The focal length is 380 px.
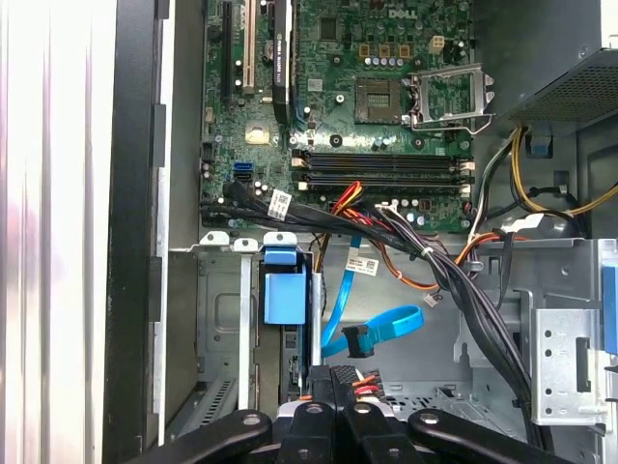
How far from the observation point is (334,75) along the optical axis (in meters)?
0.35

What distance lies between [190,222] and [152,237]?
0.12 meters

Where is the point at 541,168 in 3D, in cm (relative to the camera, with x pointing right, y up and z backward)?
(22.2, 6.4, -35.9)

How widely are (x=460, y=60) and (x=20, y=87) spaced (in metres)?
0.41

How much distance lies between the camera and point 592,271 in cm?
20.5

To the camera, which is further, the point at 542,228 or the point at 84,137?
the point at 84,137

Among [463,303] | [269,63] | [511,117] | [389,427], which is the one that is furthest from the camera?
[269,63]

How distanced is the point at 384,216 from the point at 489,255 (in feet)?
0.32

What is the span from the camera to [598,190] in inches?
13.35

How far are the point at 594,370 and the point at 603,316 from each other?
2.9 centimetres

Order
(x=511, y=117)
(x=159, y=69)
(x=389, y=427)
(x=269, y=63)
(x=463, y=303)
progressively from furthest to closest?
(x=269, y=63)
(x=511, y=117)
(x=463, y=303)
(x=159, y=69)
(x=389, y=427)

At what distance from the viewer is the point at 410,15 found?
13.78 inches

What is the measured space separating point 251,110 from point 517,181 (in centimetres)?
23.7

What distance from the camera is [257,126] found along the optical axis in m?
0.34

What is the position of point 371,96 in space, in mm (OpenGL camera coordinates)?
(58, 127, -346)

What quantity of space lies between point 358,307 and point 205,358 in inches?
5.78

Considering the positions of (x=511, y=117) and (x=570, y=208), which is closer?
(x=511, y=117)

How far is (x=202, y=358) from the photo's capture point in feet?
1.13

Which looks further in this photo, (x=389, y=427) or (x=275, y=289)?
(x=275, y=289)

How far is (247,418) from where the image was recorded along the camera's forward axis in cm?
10.6

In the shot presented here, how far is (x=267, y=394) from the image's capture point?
0.20m

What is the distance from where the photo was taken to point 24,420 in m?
0.35

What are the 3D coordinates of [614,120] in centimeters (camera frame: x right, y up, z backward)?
(26.2, 9.9, -32.3)
